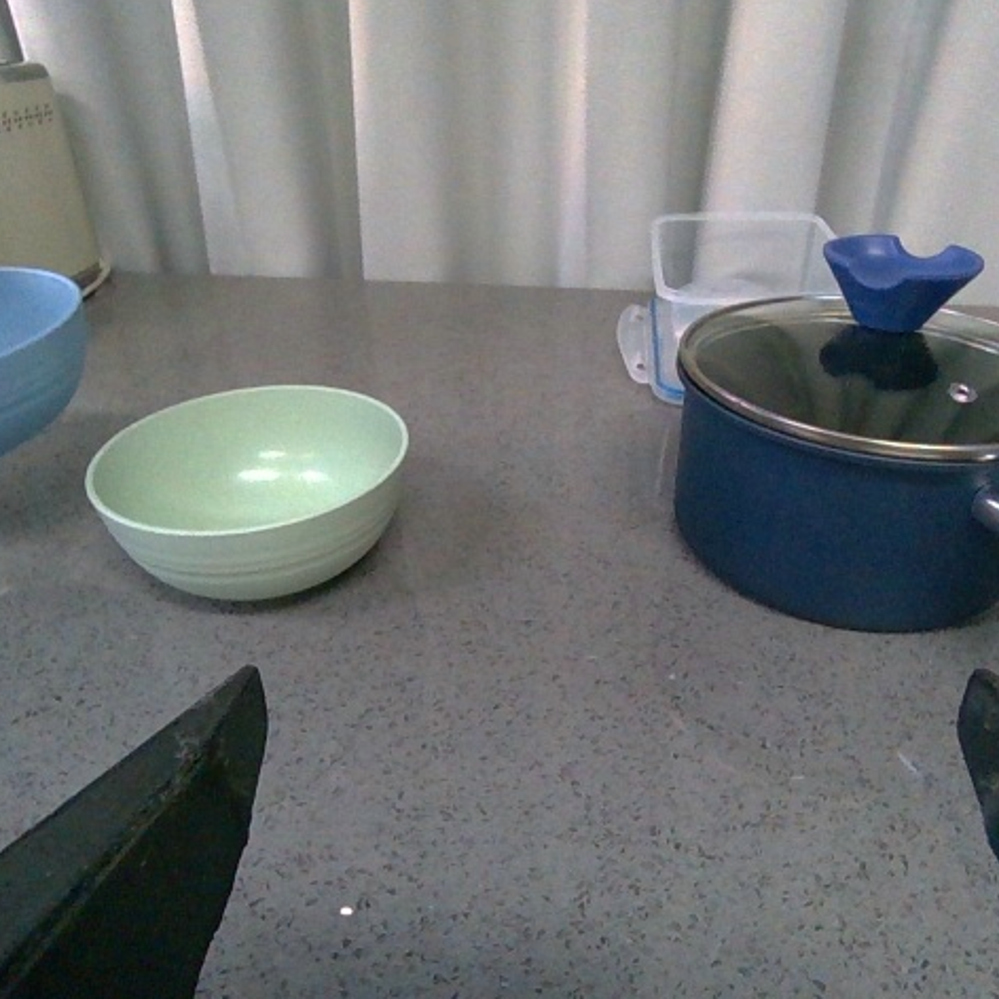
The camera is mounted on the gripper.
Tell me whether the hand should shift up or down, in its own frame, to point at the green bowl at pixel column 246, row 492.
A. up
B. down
B

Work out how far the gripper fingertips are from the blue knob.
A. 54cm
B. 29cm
B

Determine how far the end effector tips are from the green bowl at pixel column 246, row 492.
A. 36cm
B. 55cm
A

